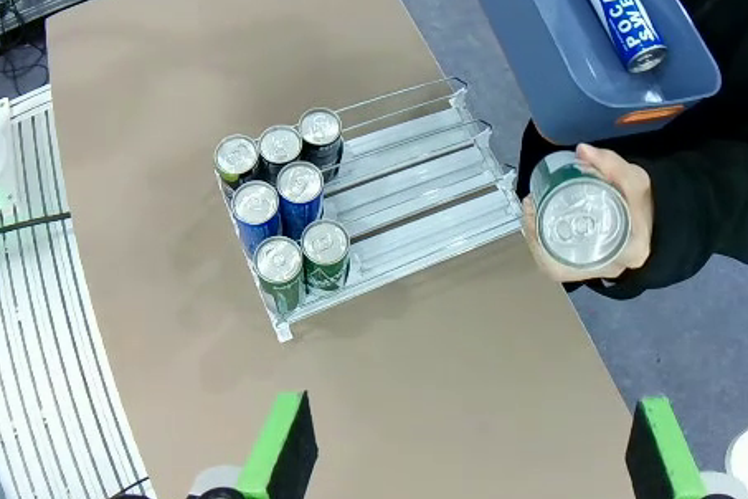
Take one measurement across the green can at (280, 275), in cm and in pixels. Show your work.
Physical size ≈ 4.5 cm
Endpoints: (259, 279), (302, 273)
Size in pixels = √((302 − 259)² + (279 − 273)²) = 43 px
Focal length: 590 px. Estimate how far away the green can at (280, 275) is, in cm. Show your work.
Depth = focal length × physical size / size in pixels = 590 × 4.5 / 43 = 61.7 cm
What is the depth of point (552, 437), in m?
0.730
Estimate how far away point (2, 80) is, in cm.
162.5
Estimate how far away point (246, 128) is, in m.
0.803
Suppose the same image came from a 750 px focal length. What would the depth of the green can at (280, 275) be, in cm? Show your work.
Depth = focal length × physical size / size in pixels = 750 × 4.5 / 43 = 78.5 cm
